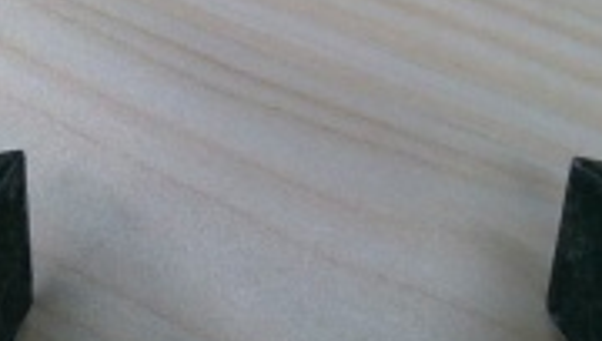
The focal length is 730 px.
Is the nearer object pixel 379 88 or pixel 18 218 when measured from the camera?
pixel 18 218

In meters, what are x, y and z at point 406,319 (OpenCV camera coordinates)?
(0.015, 0.021, 0.107)

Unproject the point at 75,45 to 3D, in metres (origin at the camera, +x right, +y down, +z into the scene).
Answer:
(-0.039, -0.022, 0.123)

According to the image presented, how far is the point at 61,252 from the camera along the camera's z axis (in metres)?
0.11

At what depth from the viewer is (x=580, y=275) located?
8.8 centimetres

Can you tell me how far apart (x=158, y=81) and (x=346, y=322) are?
5.0 cm

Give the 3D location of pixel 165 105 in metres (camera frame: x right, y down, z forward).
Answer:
(-0.023, -0.011, 0.119)

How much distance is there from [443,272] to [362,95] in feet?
0.11

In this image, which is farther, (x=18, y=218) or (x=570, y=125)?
(x=570, y=125)

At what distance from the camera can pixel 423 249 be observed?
0.369ft

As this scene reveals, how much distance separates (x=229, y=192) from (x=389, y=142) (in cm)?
2.8

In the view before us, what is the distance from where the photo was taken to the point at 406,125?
122 mm

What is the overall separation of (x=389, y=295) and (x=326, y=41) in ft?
0.15

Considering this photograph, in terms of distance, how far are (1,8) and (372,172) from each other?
72 mm

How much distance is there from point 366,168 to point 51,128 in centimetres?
5.1

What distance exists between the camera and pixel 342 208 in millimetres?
114

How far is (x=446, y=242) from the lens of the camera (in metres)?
0.11

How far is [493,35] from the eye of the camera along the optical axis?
13.2cm

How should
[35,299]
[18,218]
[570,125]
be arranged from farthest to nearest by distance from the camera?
[570,125] > [35,299] > [18,218]

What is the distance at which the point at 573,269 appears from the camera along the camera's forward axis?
8.9 cm

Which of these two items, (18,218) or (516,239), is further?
(516,239)

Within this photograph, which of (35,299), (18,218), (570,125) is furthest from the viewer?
(570,125)

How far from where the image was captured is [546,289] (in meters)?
0.11
